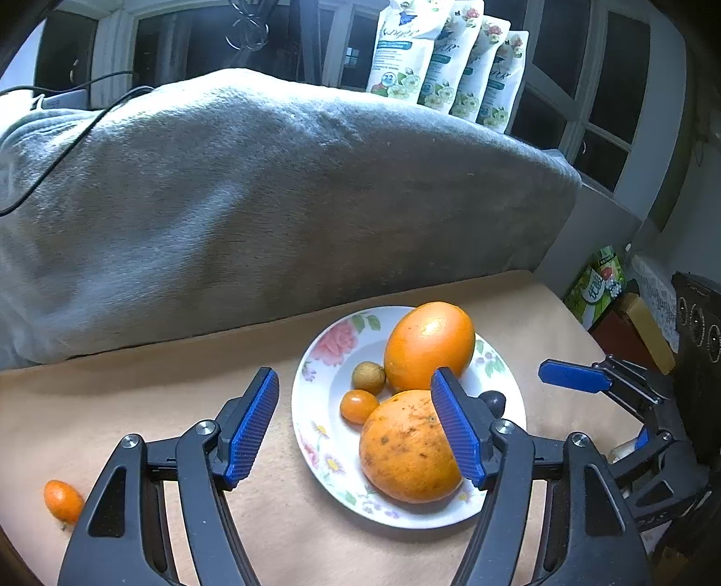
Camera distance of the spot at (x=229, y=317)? around 187mm
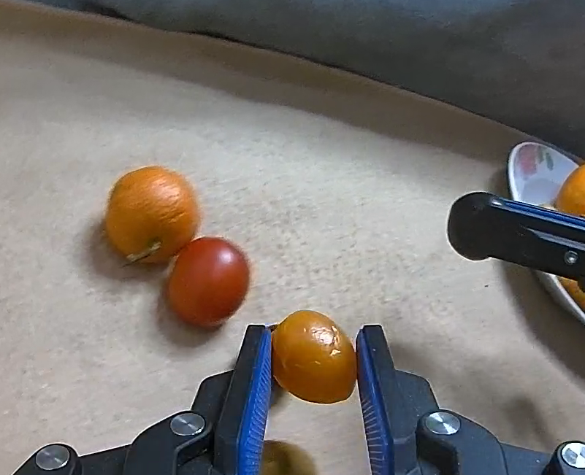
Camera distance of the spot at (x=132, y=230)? around 155mm
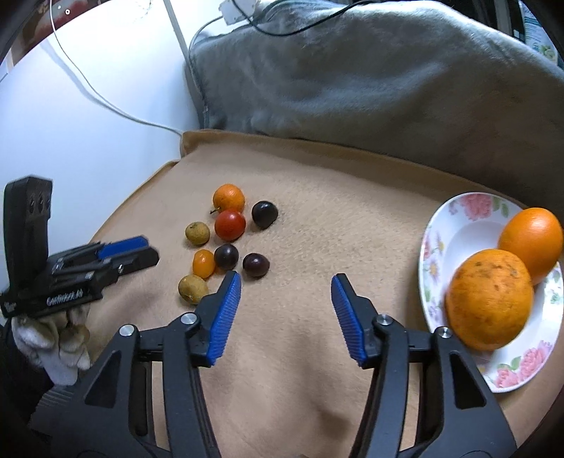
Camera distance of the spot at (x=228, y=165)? around 314mm
